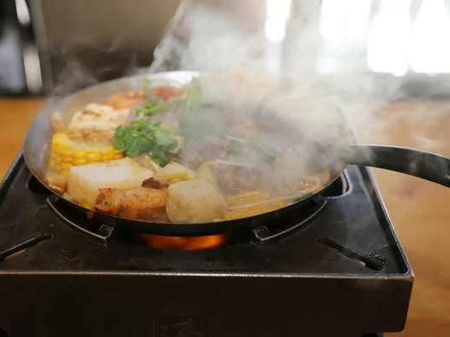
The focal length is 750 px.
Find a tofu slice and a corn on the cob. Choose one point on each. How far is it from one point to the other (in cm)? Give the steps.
Tofu slice: at (104, 179), depth ≈ 46.2 cm
Corn on the cob: at (79, 152), depth ≈ 50.0 cm
Difference across the image ≈ 2.7 cm
Depth difference = 50.0 - 46.2 = 3.8 cm
Straight-line distance = √(difference across the image² + depth difference²) = √(2.7² + 3.8²) = 4.7 cm
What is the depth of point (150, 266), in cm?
42.1
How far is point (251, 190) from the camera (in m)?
0.47
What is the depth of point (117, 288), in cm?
41.4
